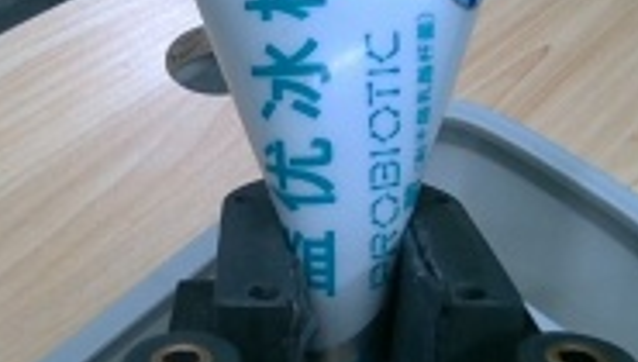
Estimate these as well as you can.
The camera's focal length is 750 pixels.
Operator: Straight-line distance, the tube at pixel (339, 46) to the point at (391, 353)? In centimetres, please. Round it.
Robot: 4 cm.
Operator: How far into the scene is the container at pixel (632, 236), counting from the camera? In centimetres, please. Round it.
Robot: 14 cm.
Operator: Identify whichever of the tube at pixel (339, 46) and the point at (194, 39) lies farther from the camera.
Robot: The point at (194, 39).
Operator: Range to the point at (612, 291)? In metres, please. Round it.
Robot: 0.15 m.
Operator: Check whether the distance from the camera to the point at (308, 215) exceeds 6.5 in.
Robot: Nope.
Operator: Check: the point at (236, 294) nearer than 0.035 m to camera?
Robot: Nope.
